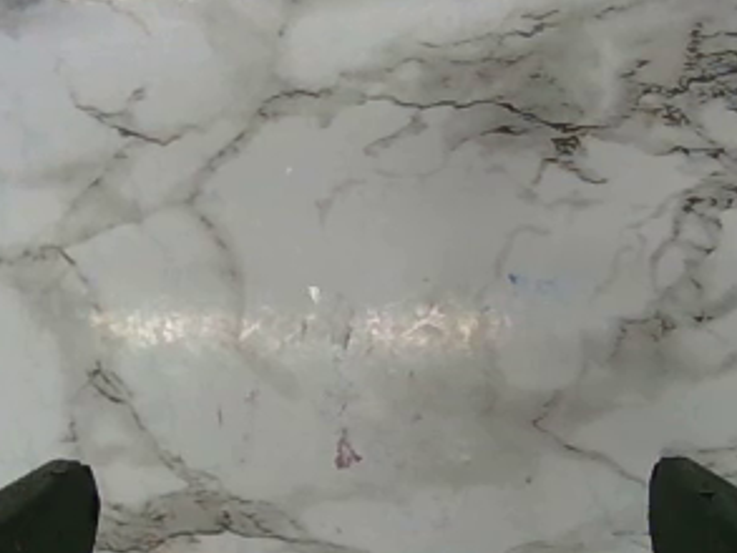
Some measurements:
1. Find the distance between point [436, 383] and the camera. (Unit: cm) Roughly is fine.
24
2. If I'm looking through this camera, how far away is point [182, 222]? (Unit: cm) Roughly is fine.
25
3. How far is point [506, 172] from point [23, 38]? (Unit: cm) Roughly is fine.
12
4. Check: point [506, 172] nearer than 9 cm to camera?
nope
5. How much is the distance from point [700, 28] to point [627, 257]? (Unit: cm) Roughly is fine.
5
6. Give me the range from the camera to point [627, 257]. (Unit: cm) Roughly is fine.
22
7. From the camera's viewpoint, is point [23, 38] closer in than point [700, 28]?
nope
8. How far does point [559, 272] lie from the point of view of this shot? (Unit: cm) Roughly is fine.
23
